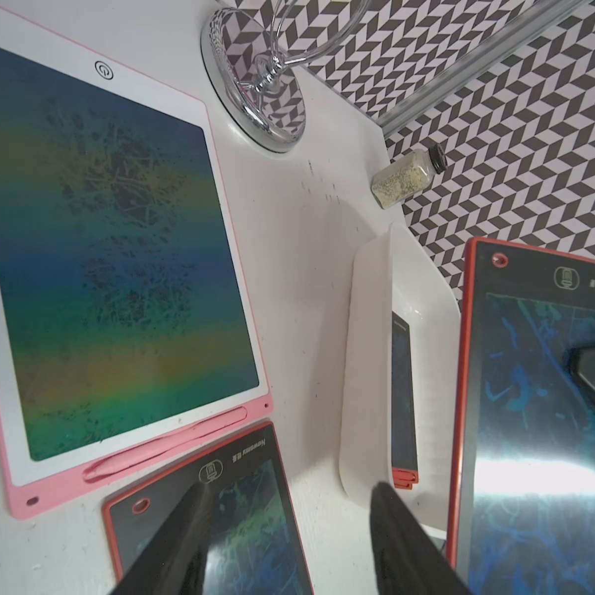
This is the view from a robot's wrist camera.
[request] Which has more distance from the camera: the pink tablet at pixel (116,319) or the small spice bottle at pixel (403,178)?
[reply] The small spice bottle.
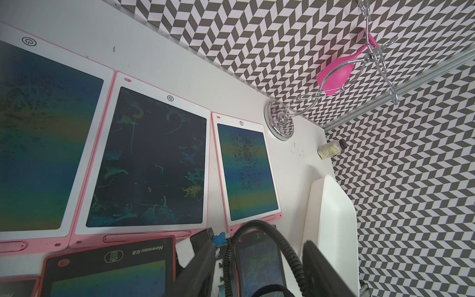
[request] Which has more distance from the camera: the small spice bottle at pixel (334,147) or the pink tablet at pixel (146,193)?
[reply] The small spice bottle.
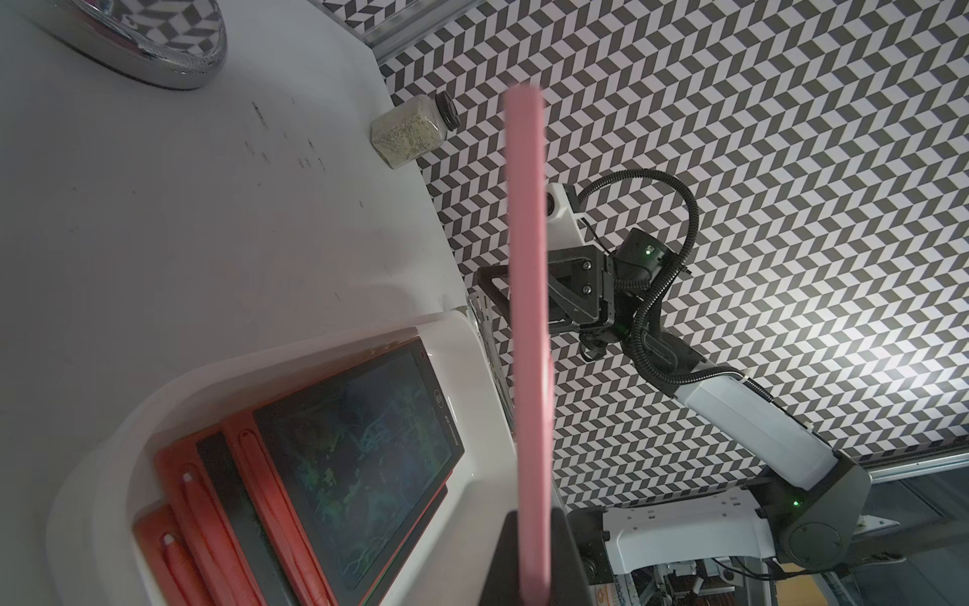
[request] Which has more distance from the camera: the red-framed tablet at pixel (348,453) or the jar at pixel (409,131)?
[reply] The jar.
